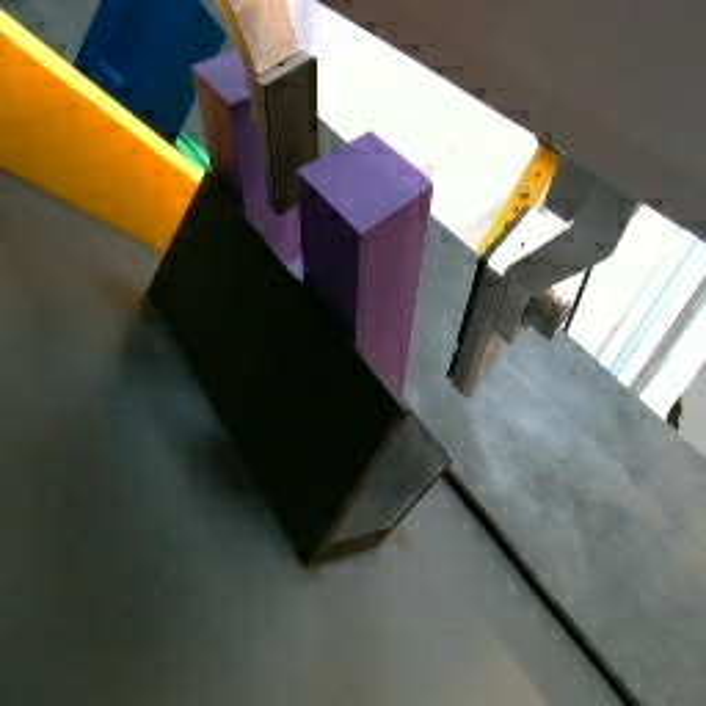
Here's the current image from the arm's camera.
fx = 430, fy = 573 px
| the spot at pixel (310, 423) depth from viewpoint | 141 mm |
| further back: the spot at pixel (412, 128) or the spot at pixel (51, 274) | the spot at pixel (412, 128) |
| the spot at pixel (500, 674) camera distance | 177 mm |
